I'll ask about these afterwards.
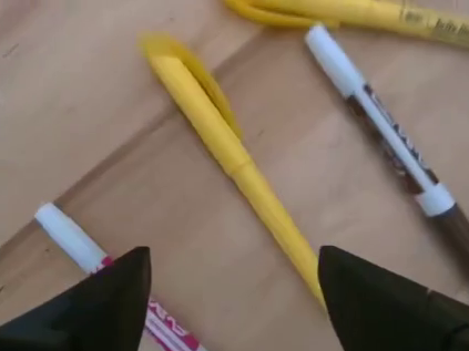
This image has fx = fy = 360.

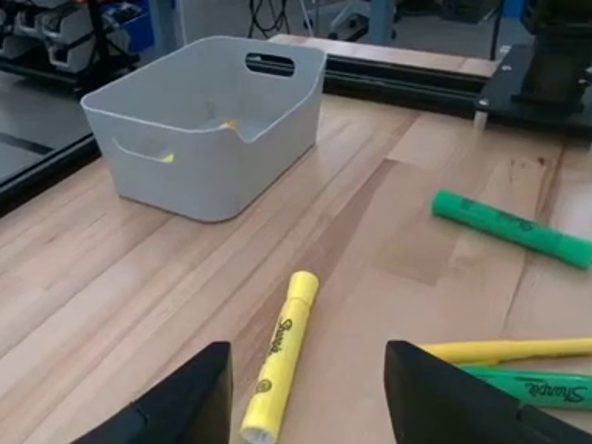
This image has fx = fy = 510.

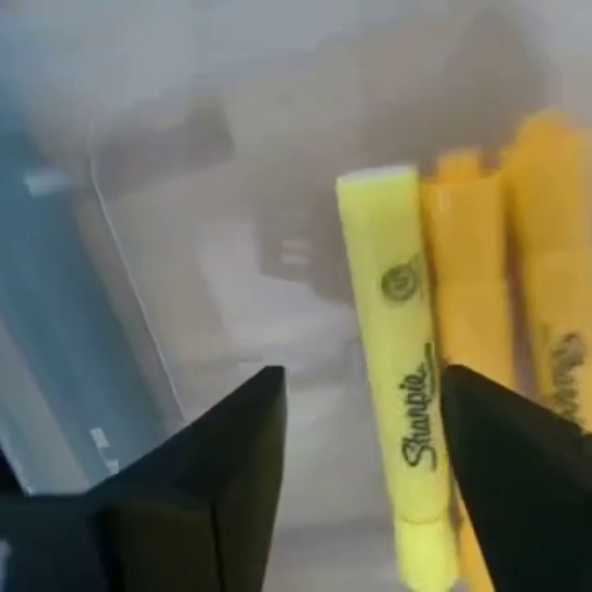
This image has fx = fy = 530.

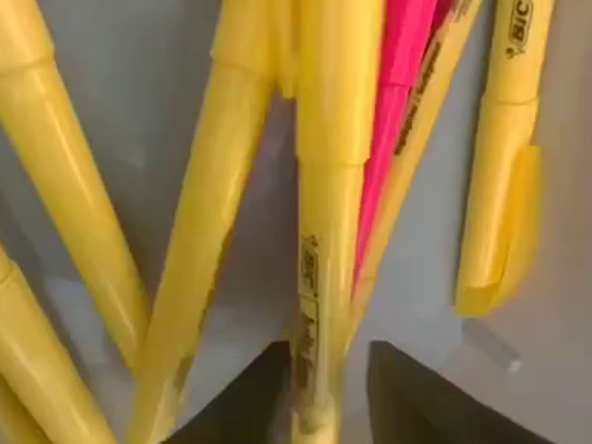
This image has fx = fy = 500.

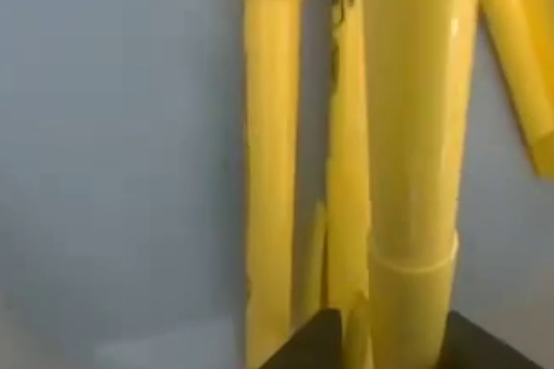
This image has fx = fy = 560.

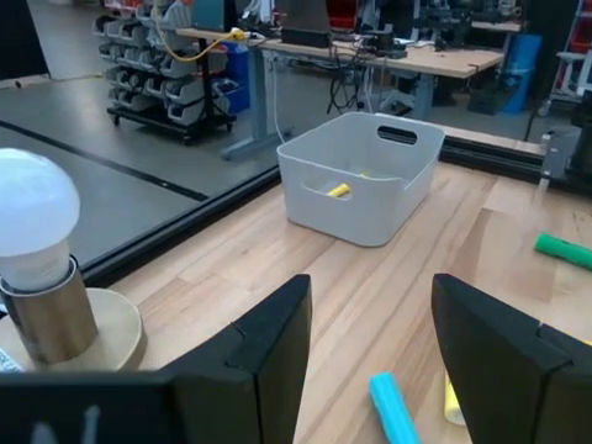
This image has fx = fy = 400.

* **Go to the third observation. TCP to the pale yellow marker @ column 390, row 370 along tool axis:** 1.8 cm
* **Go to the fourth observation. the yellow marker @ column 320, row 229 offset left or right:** Left by 0.4 cm
